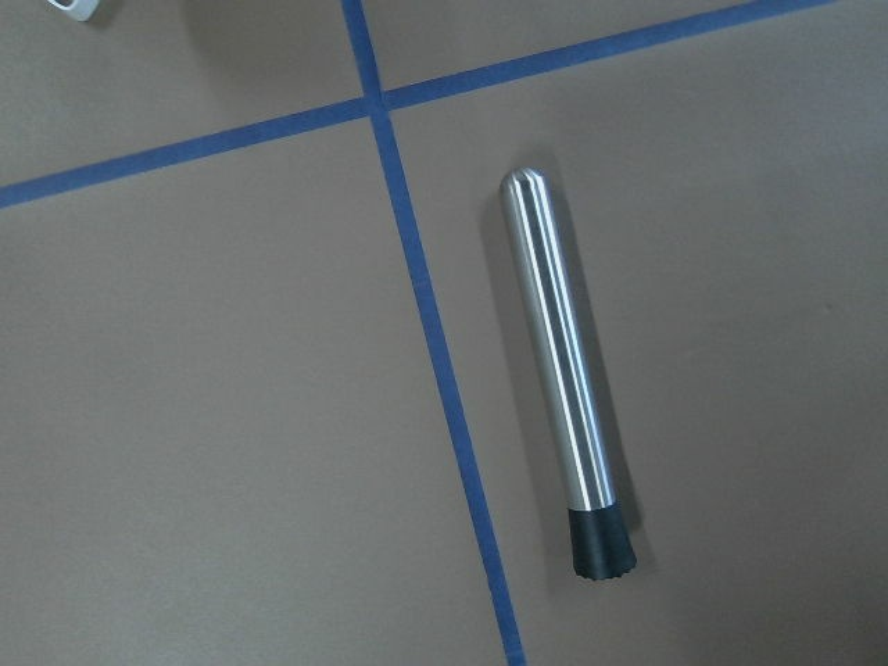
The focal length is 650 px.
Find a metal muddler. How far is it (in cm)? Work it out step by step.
Position in the image: (602, 548)
Edge pixels: (513, 172), (608, 577)
Size in the image = √((608 - 513)² + (577 - 172)²) = 416 px
Actual size ≈ 20.6 cm
Distance from the camera = focal length · actual size / size in the image = 650 · 20.6 / 416 = 32.2 cm
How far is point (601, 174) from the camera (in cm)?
33.2
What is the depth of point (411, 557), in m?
0.344
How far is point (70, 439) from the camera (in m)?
0.331
